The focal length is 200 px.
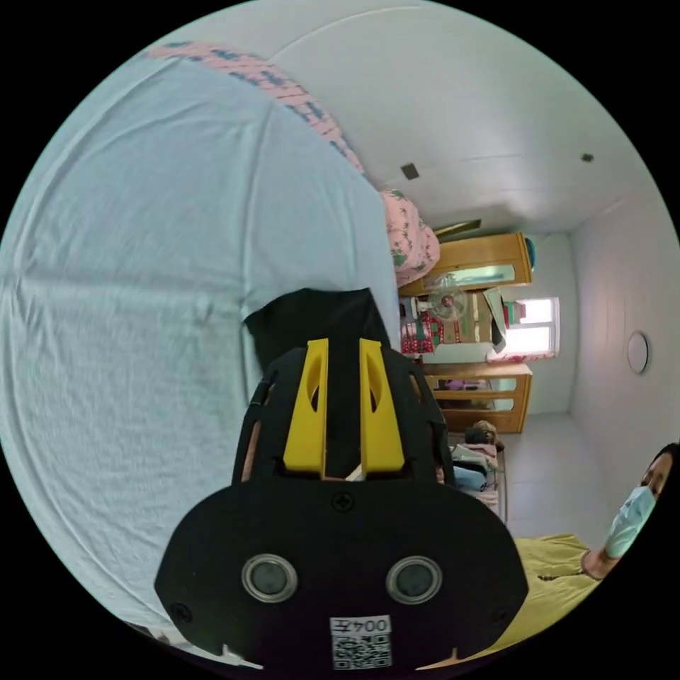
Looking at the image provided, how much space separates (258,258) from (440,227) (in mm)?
2608

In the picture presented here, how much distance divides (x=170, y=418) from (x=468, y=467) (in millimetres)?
2143

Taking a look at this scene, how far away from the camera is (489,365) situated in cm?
266.0

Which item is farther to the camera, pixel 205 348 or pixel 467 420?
pixel 467 420

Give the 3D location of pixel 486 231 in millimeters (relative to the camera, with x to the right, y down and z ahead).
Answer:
(1968, -1603, 2073)

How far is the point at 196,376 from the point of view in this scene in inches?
8.11

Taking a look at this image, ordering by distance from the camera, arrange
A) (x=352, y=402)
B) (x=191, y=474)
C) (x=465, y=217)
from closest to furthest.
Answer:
(x=191, y=474)
(x=352, y=402)
(x=465, y=217)

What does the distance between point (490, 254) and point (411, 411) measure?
297.8 centimetres

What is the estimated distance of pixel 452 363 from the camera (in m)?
3.12

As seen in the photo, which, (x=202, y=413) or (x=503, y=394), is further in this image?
(x=503, y=394)

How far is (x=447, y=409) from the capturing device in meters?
2.82

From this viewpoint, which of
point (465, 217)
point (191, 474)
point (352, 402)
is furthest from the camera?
point (465, 217)

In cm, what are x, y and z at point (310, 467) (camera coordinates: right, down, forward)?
(-1.1, 4.1, 6.1)

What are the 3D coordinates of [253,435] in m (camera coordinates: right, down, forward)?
(-0.035, 0.035, 0.070)

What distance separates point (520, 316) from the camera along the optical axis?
2378 millimetres

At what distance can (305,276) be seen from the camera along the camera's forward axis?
368 mm

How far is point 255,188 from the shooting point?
0.27 metres

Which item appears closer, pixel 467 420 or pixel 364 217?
pixel 364 217

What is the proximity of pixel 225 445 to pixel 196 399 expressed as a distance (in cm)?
7.7

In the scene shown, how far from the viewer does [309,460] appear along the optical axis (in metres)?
0.06

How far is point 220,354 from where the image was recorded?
0.23 metres

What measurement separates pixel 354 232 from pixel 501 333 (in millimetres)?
2481

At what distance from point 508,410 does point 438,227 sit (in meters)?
2.75
